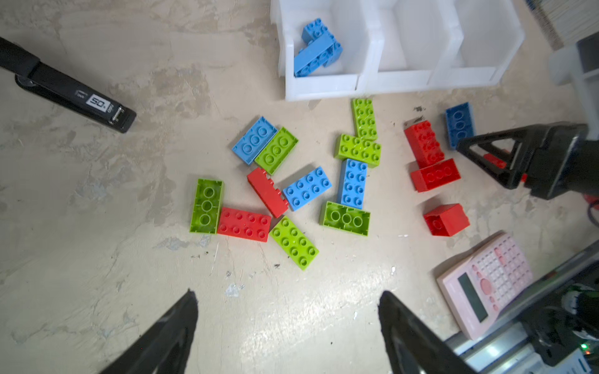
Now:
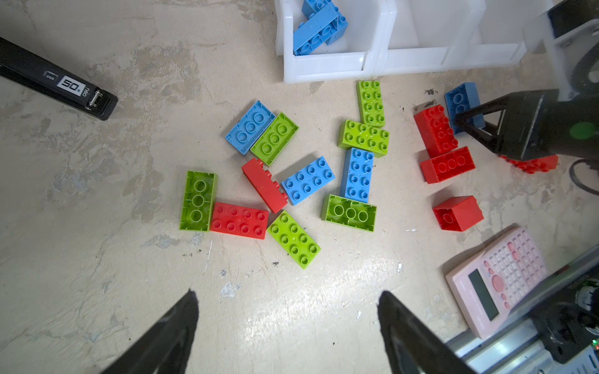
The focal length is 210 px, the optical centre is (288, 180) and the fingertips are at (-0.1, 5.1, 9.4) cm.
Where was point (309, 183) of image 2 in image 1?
[308, 191]
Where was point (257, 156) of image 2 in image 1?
[261, 166]
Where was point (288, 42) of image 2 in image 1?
[289, 66]
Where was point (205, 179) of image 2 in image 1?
[213, 186]
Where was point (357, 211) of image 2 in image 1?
[352, 216]
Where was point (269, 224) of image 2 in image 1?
[271, 228]
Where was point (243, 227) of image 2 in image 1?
[248, 231]
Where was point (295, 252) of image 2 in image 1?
[295, 254]
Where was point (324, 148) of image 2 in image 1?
[321, 159]
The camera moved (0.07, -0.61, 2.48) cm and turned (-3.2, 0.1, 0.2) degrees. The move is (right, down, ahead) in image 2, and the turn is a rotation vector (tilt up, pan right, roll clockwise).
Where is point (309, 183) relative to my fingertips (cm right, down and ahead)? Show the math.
Same point in image 1: (308, 191)
Lens distortion: small
With the camera's turn undone = (308, 191) rotated by (3.2, -0.1, -0.2) degrees = (308, 179)
Disparity in y = 179 − 183 = -4 px, too small to triangulate
Depth ≈ 26.3 cm
Right of the camera = (x − centre x) × depth / focal length = (309 − 288) × 26.3 / 210 = 2.6 cm
Down from the camera = (y − centre y) × depth / focal length = (183 − 180) × 26.3 / 210 = 0.4 cm
Offset = (right, down, depth) − fingertips = (2.6, 0.4, 26.3) − (-0.1, 5.1, 9.4) = (2.7, -4.7, 16.9) cm
If I closed now, would that point be between the fingertips? no
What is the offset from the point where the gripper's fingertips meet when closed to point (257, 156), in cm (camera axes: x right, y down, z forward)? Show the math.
Same point in image 1: (261, 166)
Lens distortion: small
With the camera's turn undone = (261, 166) rotated by (3.2, -0.1, -0.2) degrees = (260, 154)
Disparity in x = 260 − 257 = 3 px, too small to triangulate
Depth ≈ 26.3 cm
Right of the camera ≈ -3.8 cm
Down from the camera ≈ -2.8 cm
Offset = (right, down, depth) − fingertips = (-3.8, -2.8, 26.3) − (-0.1, 5.1, 9.4) = (-3.7, -7.9, 16.9) cm
If I closed now, would that point be between the fingertips? no
